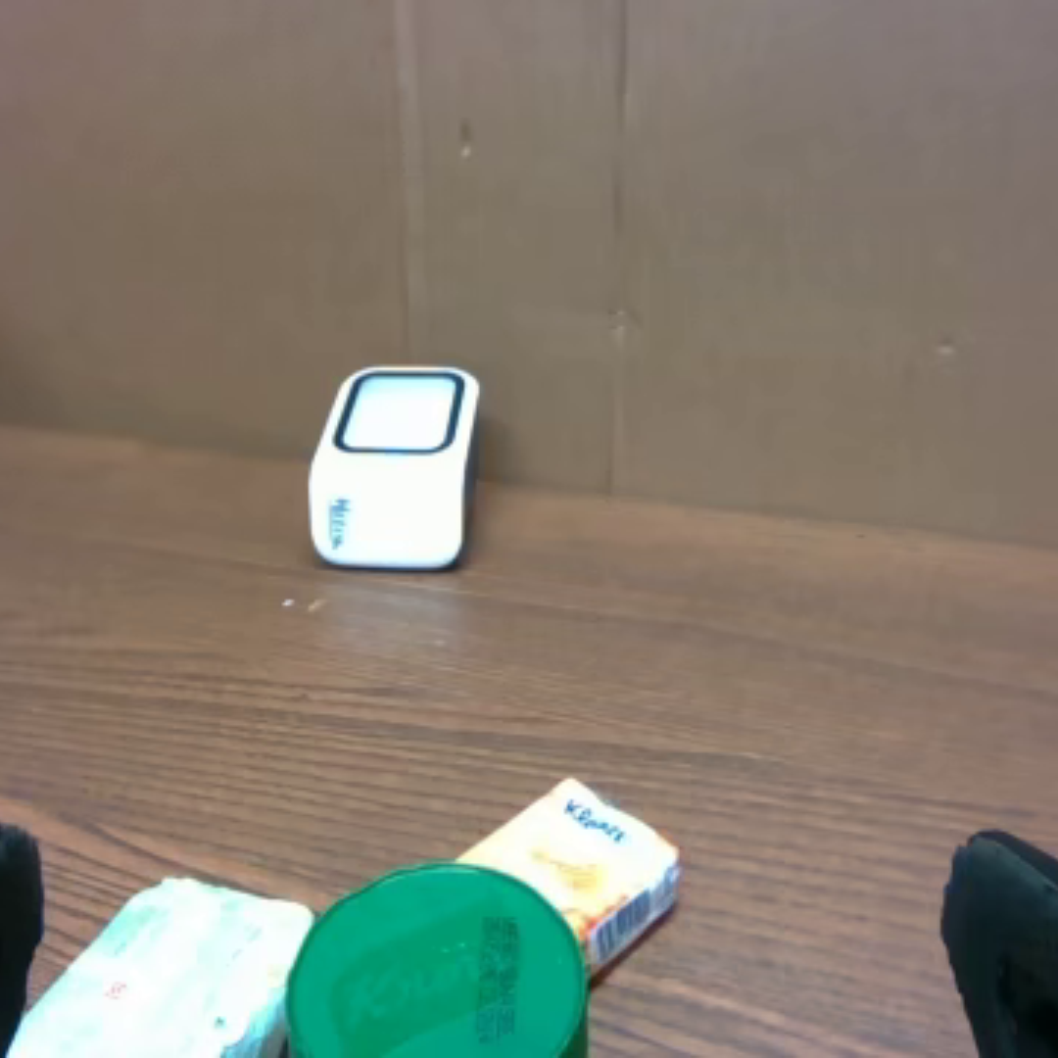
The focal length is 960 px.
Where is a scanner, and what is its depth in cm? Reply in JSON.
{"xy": [395, 465], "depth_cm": 54.1}
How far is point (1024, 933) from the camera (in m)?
0.08
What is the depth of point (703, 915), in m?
0.32
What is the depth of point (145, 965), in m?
0.28
